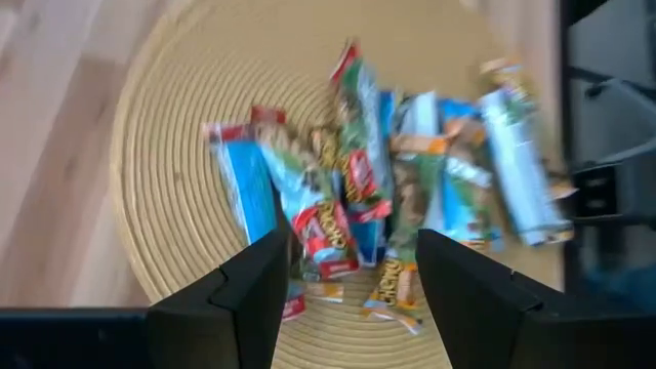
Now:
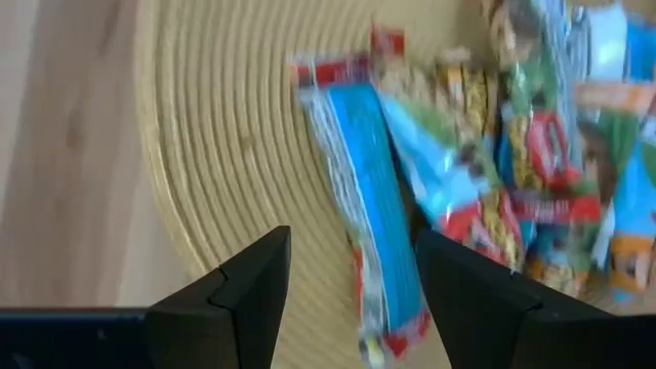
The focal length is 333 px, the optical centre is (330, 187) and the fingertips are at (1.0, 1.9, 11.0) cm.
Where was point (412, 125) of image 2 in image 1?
[278, 163]
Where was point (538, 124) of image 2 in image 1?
[353, 159]
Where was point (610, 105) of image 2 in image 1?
[420, 150]
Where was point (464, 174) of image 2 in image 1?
[308, 191]
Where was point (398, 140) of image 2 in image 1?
[271, 173]
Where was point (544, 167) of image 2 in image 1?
[357, 186]
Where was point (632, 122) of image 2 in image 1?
[434, 160]
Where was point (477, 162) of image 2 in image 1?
[315, 183]
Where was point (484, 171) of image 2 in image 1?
[320, 189]
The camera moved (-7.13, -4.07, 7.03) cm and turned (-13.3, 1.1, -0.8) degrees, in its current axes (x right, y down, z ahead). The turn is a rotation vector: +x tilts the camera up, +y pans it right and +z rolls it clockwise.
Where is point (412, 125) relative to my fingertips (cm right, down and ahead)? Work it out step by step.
Same point in image 1: (278, 163)
Lens distortion: small
Without the rotation = (278, 163) rotated by (13.3, -1.1, 0.8) degrees = (270, 81)
Parallax in x = 270 - 412 = -142 px
Pixels from centre = 270 - 330 = -60 px
Depth = (focal length * move right - pixels from centre * move ahead) / parallax = (333 * (-7.13) - (-60) * 7.03) / (-142) = (-2374.29 - (-421.8)) / (-142) = -1952.49 / (-142) = 13.7 cm
Right of the camera = (x - centre x) * depth / focal length = (412 - 330) * 13.7 / 333 = 3.4 cm
Down from the camera = (y - centre y) * depth / focal length = (125 - 187) * 13.7 / 333 = -2.6 cm
Offset = (right, down, depth) - fingertips = (3.4, -2.6, 13.7) - (1.0, 1.9, 11.0) = (2.4, -4.5, 2.7) cm
Would closing now pinch that exact spot? no
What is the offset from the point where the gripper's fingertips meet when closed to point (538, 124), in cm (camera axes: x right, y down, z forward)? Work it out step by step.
Same point in image 1: (353, 159)
Lens distortion: small
Without the rotation = (353, 159) rotated by (13.3, -1.1, 0.8) degrees = (348, 79)
Parallax in x = 348 - 538 = -190 px
Pixels from centre = 348 - 330 = 18 px
Depth = (focal length * move right - pixels from centre * move ahead) / parallax = (333 * (-7.13) - 18 * 7.03) / (-190) = (-2374.29 - 126.54) / (-190) = -2500.83 / (-190) = 13.2 cm
Right of the camera = (x - centre x) * depth / focal length = (538 - 330) * 13.2 / 333 = 8.2 cm
Down from the camera = (y - centre y) * depth / focal length = (124 - 187) * 13.2 / 333 = -2.5 cm
Offset = (right, down, depth) - fingertips = (8.2, -2.5, 13.2) - (1.0, 1.9, 11.0) = (7.2, -4.4, 2.2) cm
Would closing now pinch that exact spot? no
